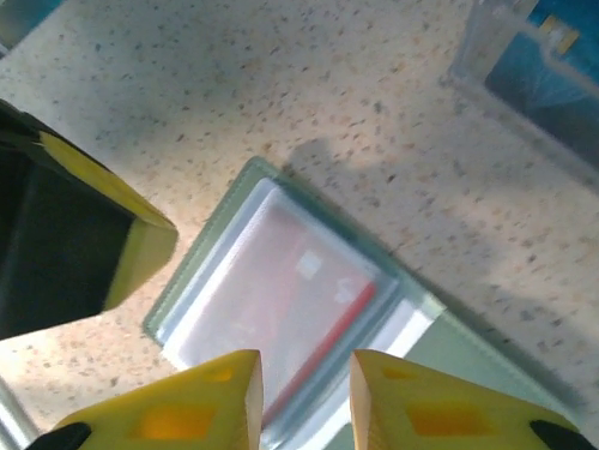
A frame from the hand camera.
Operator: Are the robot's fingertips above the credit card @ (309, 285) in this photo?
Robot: no
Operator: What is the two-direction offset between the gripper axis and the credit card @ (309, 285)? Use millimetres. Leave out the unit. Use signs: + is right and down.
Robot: 3, 43
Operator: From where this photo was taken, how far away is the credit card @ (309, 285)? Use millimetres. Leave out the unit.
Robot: 190
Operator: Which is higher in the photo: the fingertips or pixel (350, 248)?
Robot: pixel (350, 248)
